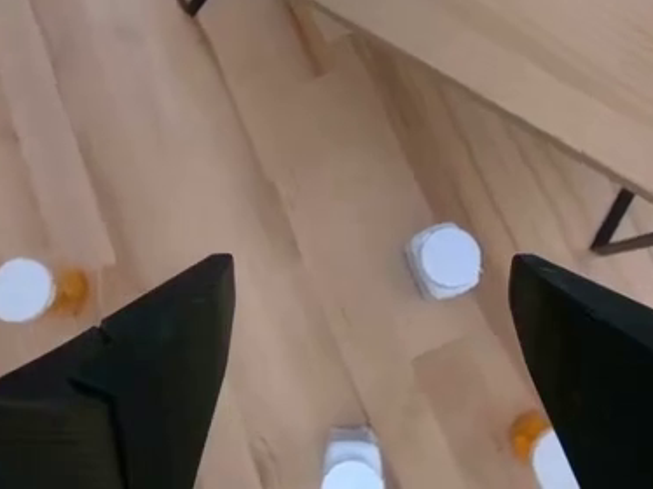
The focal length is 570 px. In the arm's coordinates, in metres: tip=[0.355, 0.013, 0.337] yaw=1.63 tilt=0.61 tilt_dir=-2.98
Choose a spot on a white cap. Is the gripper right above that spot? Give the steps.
White cap: pixel (21, 287)
Where the gripper would land: (371, 310)
Gap right in the image ~ -0.242 m
Gap up in the image ~ 0.013 m
Image right, in the arm's axes = (cos(yaw), sin(yaw)) = (cos(1.63), sin(1.63)) = (-0.059, 0.998)
Image up, in the arm's axes = (-sin(yaw), cos(yaw)) = (-0.998, -0.059)
Move = gap right * image right + gap up * image up = -0.242 * (-0.059, 0.998) + 0.013 * (-0.998, -0.059) = (0.001, -0.242) m
New position = tip + move = (0.355, 0.013) + (0.001, -0.242) = (0.356, -0.229) m
Length of the move = sqrt(0.001**2 + (-0.242)**2) = 0.242 m
Lined up (within 0.02 m)? 0.242 >= 0.02, so no
